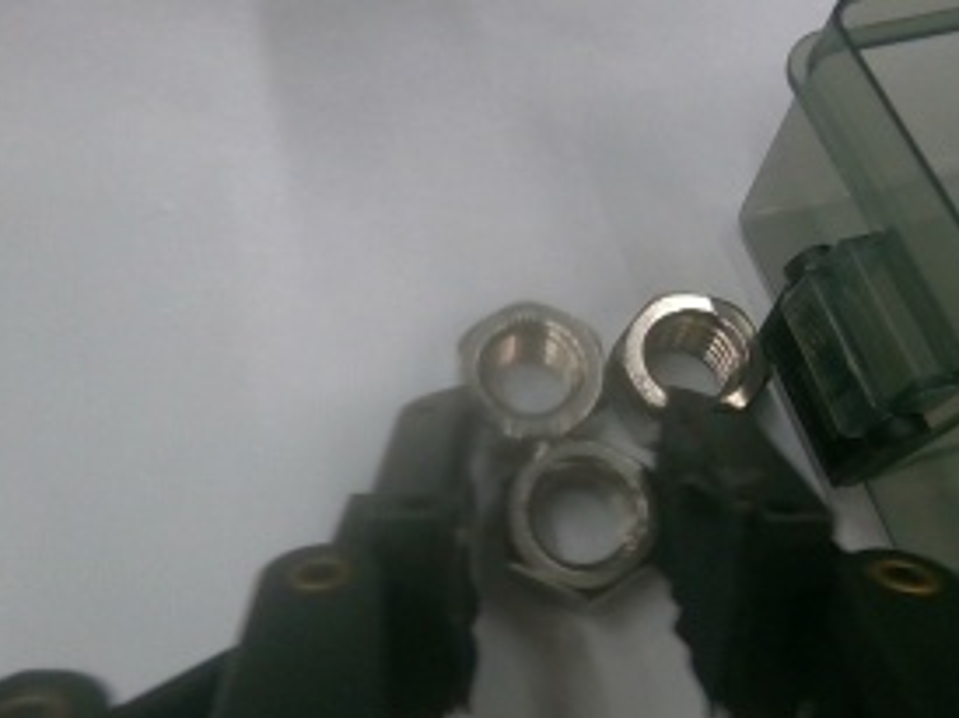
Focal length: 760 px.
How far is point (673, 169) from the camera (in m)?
0.14
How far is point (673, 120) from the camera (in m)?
0.14
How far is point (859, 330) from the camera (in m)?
0.09
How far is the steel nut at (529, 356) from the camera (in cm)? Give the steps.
Actual span ≈ 1.8 cm
Opposite edges: (505, 308), (566, 430)
Span in pixels = √((566 − 505)² + (430 − 308)²) = 136 px
Distance = focal length × actual span ÷ span in pixels = 760 × 1.8 ÷ 136 = 10.1 cm
